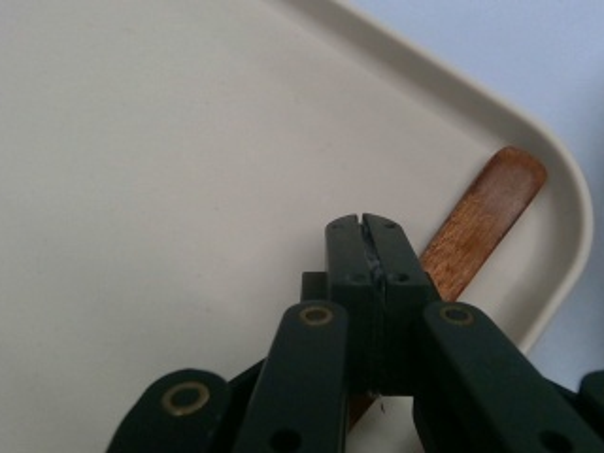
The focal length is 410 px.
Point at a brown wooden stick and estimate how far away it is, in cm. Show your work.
Position in the image: (501, 193)
Edge pixels: (457, 205), (501, 238)
Size in the image = √((501 − 457)² + (238 − 205)²) = 55 px
Physical size ≈ 1.5 cm
Distance = focal length × physical size ÷ size in the image = 410 × 1.5 ÷ 55 = 11.2 cm
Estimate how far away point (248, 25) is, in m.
0.147
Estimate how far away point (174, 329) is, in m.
0.113
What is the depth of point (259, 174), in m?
0.128
